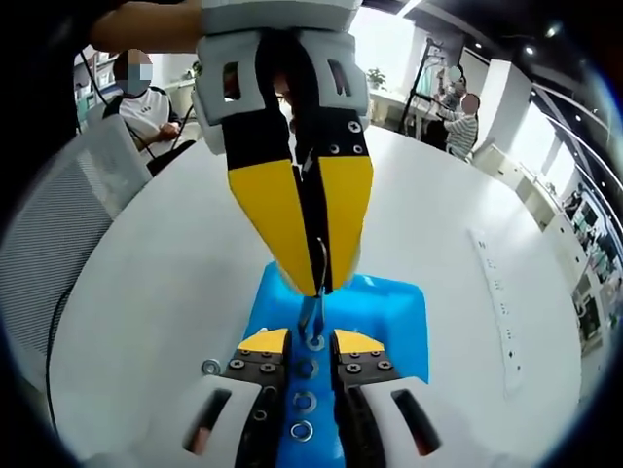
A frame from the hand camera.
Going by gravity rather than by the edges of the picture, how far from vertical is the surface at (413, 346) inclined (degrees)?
about 9°
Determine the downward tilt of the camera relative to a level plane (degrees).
about 47°
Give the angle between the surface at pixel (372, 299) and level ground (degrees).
about 82°
